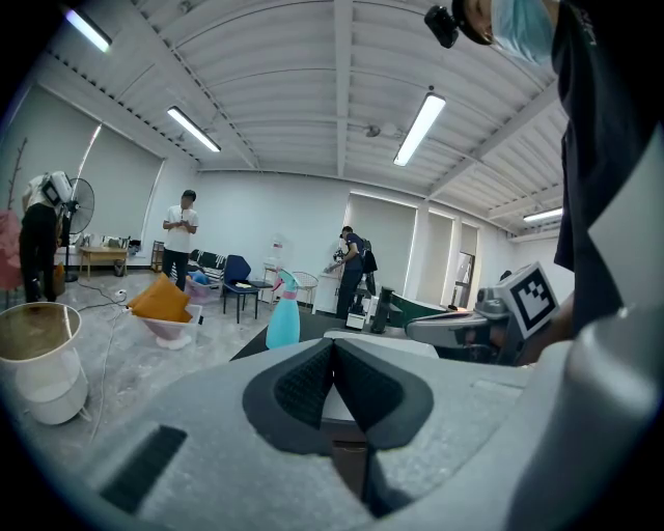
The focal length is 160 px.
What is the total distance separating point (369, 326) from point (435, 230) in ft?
11.97

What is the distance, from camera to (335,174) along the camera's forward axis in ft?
9.96

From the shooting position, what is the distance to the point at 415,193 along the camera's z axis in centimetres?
299.3

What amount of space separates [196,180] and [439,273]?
6780 mm

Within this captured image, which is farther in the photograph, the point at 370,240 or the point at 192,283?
the point at 370,240

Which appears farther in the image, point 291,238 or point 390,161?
point 291,238

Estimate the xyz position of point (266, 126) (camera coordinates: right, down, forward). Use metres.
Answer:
(-1.064, -2.206, 1.924)

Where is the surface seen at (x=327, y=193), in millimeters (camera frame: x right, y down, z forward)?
(-112, -1519, 3237)

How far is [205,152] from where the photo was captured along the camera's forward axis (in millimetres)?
2722

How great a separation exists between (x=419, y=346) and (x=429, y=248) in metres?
3.44

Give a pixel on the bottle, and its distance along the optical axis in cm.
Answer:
(282,319), 36.0 cm

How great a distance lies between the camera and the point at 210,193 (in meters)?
3.27

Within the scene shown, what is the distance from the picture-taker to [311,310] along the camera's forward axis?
9.601 feet

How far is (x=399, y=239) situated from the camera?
130.37 inches

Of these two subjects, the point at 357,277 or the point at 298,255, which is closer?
the point at 357,277

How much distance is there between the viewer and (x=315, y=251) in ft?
10.51

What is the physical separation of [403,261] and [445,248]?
3.950 feet

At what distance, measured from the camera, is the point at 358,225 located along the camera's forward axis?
3304 mm
